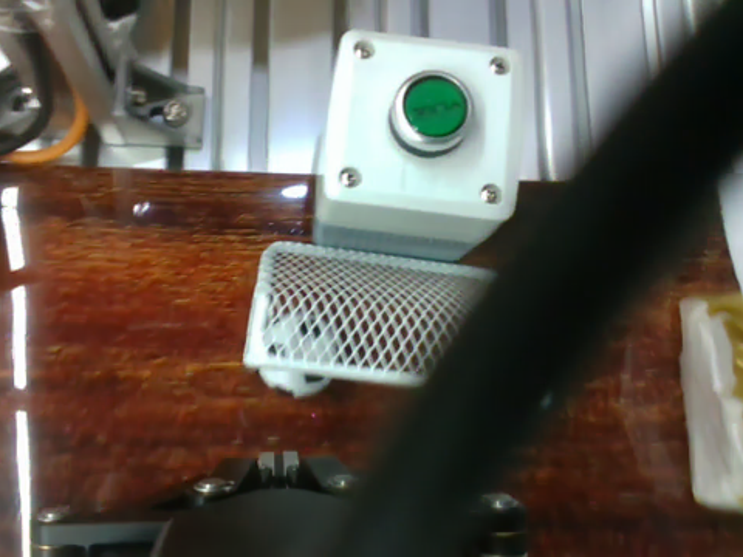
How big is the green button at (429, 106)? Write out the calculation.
True span ≈ 2.3 cm
Opposite edges: (404, 106), (468, 106)
Apparent span = 468 - 404 = 64 px
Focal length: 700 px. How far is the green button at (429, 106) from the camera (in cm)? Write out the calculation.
Distance from the camera = focal length * true span / apparent span = 700 * 2.3 / 64 = 25.2 cm
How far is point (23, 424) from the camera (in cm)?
30.5
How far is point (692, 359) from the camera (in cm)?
30.3
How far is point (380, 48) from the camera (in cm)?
26.8
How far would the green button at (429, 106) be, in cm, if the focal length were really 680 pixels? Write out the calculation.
Distance from the camera = focal length * true span / apparent span = 680 * 2.3 / 64 = 24.4 cm
